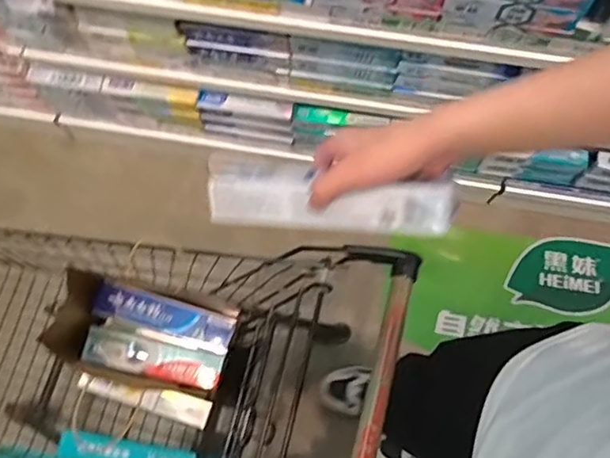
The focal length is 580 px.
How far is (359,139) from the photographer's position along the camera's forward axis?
1.630 feet

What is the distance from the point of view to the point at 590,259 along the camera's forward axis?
1.585m

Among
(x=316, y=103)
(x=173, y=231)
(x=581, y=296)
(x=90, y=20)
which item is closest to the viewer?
(x=90, y=20)

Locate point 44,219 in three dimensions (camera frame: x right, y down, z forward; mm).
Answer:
(-748, -28, 1653)

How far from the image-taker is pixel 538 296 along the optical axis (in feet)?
5.107

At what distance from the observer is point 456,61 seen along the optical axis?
1.142 meters

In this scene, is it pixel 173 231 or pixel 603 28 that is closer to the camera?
pixel 603 28

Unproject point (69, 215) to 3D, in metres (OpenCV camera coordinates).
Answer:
(-0.683, -0.038, 1.667)

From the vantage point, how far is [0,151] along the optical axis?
1696 millimetres

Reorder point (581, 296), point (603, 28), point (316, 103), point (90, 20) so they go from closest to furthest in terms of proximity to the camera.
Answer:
point (603, 28) → point (90, 20) → point (316, 103) → point (581, 296)

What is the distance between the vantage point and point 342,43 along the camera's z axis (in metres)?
1.153

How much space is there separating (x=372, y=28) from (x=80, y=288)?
2.257 feet

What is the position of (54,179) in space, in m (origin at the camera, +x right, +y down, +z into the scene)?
(-0.735, -0.145, 1.692)

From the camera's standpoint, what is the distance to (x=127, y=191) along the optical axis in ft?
5.636

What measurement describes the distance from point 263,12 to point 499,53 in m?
0.449

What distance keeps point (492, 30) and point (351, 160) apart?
2.268 feet

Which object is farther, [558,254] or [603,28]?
[558,254]

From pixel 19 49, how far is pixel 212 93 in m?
0.470

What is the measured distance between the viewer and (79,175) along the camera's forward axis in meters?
1.696

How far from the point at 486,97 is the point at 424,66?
2.558 feet

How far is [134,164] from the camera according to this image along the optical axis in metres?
1.727

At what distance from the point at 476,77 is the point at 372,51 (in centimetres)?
21.8

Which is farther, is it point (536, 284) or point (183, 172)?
point (183, 172)
